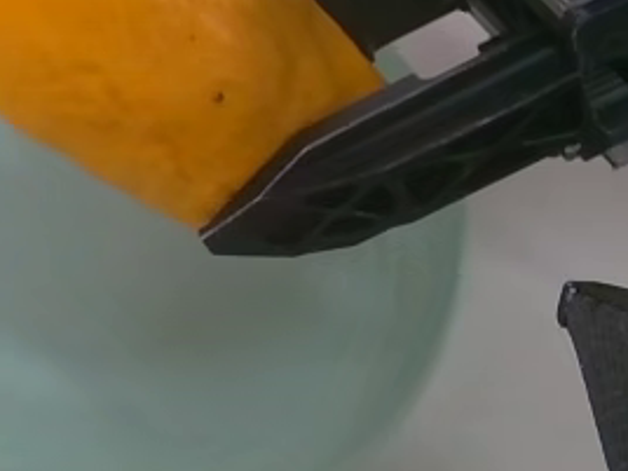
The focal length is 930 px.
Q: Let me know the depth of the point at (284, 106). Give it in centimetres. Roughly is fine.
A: Looks like 17 centimetres.
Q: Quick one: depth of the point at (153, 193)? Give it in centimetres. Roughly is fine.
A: 18 centimetres, roughly.
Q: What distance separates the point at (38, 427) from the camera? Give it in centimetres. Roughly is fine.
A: 21 centimetres, roughly.
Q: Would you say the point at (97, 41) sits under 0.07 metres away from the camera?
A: no
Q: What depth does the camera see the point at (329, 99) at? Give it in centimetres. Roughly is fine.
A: Around 18 centimetres.
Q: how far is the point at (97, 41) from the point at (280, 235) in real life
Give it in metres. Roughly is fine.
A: My estimate is 0.05 metres.
